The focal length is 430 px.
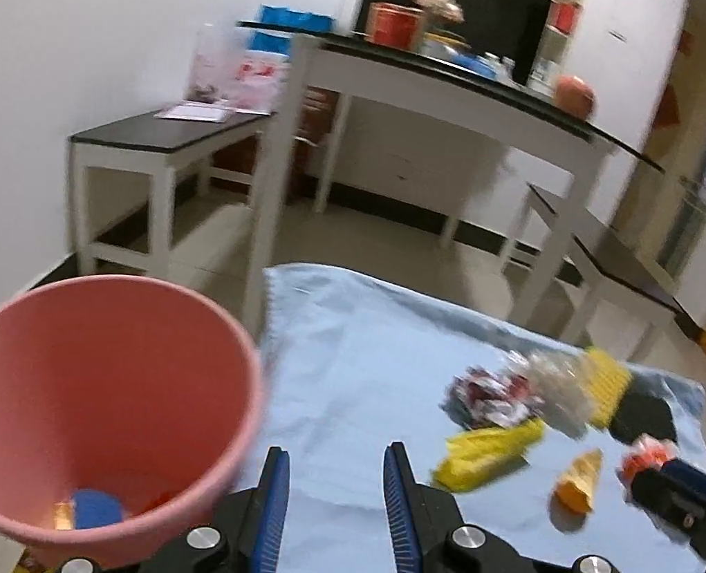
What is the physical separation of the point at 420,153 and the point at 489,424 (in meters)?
1.785

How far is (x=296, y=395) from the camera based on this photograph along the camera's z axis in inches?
11.30

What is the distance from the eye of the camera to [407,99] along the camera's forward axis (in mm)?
735

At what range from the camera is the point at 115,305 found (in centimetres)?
30.2

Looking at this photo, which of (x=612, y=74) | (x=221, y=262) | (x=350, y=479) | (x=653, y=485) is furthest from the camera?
(x=612, y=74)

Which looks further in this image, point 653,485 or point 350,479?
point 350,479

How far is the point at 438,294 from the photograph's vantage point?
61.16 inches

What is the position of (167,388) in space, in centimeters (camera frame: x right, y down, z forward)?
(-15.4, 8.1, 32.1)

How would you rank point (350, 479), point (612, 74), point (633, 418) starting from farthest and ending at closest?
point (612, 74)
point (633, 418)
point (350, 479)

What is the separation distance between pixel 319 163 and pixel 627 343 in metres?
1.685

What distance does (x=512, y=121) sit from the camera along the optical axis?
2.376 ft

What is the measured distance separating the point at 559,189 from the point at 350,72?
1.543m

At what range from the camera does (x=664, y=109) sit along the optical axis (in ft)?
8.142

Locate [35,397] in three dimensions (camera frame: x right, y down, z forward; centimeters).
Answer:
(-26.3, 8.2, 27.1)

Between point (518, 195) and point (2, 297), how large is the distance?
2.051 meters

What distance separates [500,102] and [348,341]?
59.3cm

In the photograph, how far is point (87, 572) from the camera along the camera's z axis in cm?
5.3

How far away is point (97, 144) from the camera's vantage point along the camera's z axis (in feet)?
2.831

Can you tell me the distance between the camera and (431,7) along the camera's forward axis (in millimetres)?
1225

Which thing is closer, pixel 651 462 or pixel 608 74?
pixel 651 462

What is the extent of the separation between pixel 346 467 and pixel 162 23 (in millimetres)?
1396

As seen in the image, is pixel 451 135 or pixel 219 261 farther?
pixel 451 135

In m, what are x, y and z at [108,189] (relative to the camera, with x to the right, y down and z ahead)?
(-0.747, -0.328, 1.142)
